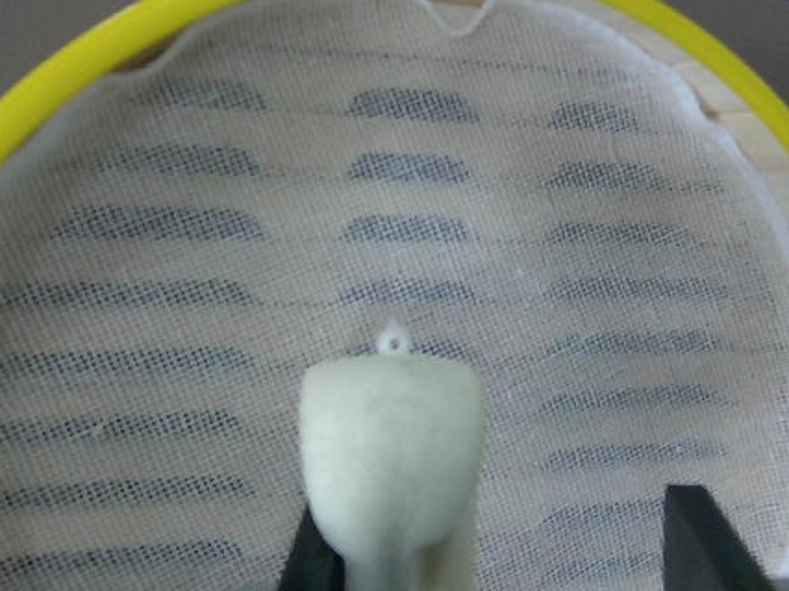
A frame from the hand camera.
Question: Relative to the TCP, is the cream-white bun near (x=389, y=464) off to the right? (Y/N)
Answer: N

